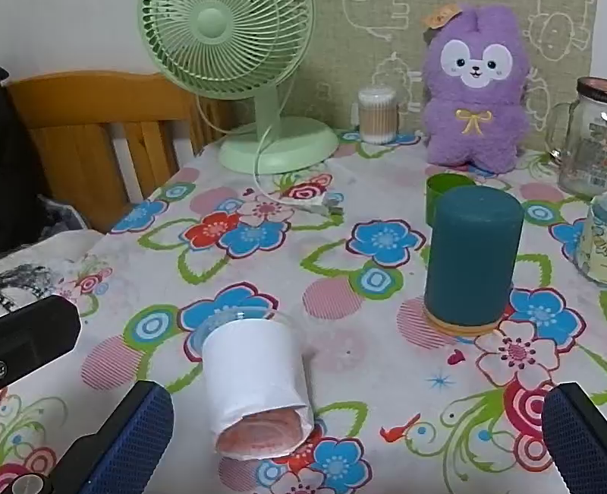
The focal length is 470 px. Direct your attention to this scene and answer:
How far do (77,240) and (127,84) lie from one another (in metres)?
0.29

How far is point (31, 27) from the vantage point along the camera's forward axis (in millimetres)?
820

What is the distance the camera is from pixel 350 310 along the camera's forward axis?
38.5 cm

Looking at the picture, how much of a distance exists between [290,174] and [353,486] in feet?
1.40

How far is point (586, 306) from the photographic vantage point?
0.35 meters

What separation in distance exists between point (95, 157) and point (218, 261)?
2.020ft

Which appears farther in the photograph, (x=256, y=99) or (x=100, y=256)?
(x=256, y=99)

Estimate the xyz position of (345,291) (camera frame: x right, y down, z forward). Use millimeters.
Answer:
(37, 39, 406)

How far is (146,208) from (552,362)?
486 mm

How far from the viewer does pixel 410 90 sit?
65.1 centimetres

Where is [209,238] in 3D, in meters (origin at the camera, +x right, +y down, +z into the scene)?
(-0.102, -0.010, 0.501)

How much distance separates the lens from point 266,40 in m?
0.49

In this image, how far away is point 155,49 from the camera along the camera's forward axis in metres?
0.53

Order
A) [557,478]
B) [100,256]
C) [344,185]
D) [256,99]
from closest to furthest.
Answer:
[557,478] < [100,256] < [344,185] < [256,99]

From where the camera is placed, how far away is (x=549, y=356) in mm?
315

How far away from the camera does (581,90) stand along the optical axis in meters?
0.45

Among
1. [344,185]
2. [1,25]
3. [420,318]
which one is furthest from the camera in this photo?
[1,25]

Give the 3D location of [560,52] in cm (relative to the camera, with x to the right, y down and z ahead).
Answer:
(34.5, -27.2, 53.2)

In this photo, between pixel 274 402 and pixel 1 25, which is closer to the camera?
pixel 274 402

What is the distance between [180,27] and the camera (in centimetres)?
48.4

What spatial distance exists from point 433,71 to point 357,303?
0.34 m

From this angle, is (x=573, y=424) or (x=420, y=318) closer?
(x=573, y=424)

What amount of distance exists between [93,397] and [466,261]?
0.30 m
